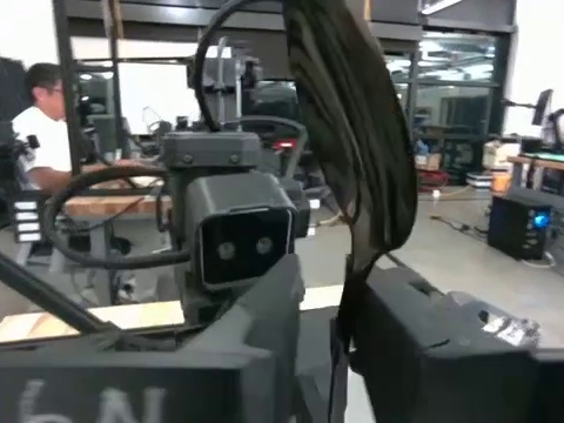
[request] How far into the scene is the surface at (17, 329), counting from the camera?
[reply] 0.60m
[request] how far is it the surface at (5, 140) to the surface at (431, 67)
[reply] 4.67m
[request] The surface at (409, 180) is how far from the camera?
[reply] 0.07m
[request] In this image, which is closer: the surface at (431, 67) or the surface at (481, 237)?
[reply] The surface at (481, 237)
